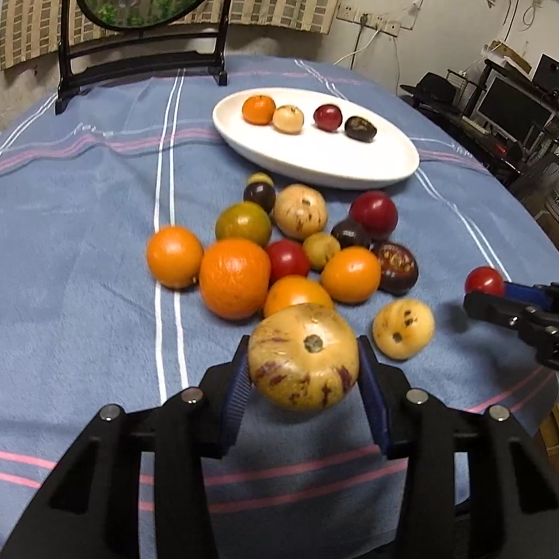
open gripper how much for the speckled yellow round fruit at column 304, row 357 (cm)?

Roughly 4.2 centimeters.

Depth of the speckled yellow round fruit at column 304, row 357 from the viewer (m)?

Roughly 0.098 meters.

